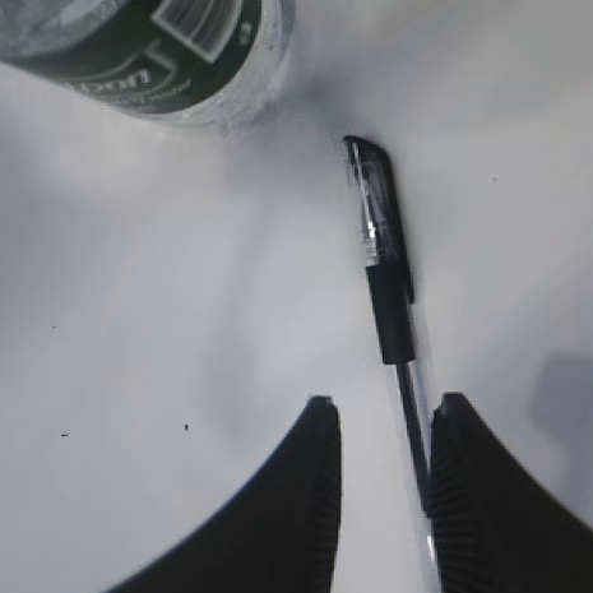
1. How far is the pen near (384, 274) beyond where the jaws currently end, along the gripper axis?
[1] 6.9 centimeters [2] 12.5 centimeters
1
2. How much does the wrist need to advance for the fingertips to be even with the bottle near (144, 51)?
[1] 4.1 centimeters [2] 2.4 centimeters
1
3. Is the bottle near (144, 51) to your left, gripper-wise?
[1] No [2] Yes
2
